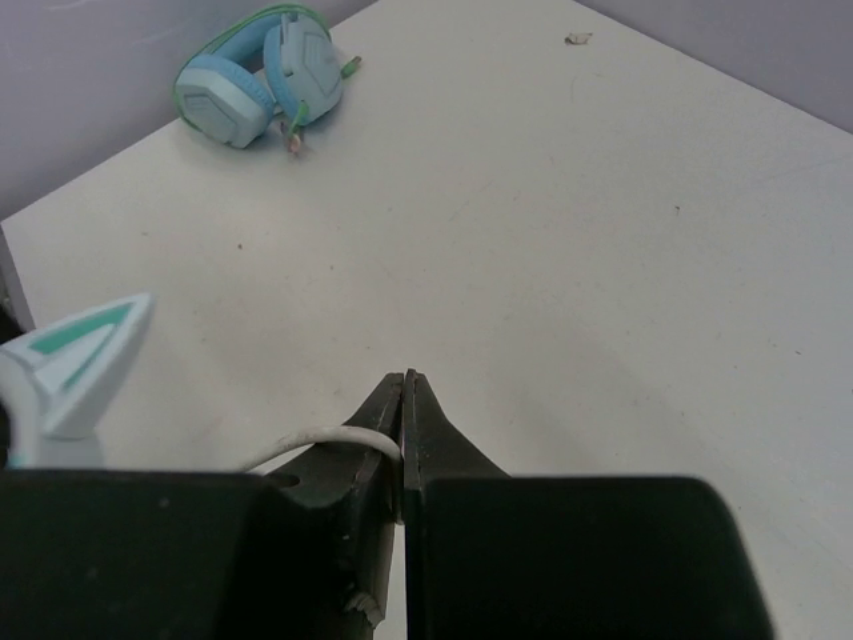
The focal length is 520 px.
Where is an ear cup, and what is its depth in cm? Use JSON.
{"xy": [276, 80], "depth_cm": 52.3}
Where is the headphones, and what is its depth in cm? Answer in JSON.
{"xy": [217, 96], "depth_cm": 50.2}
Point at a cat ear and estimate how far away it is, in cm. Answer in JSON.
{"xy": [75, 360], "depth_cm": 15.5}
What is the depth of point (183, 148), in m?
0.610
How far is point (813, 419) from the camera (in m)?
0.347
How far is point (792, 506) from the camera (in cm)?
32.4
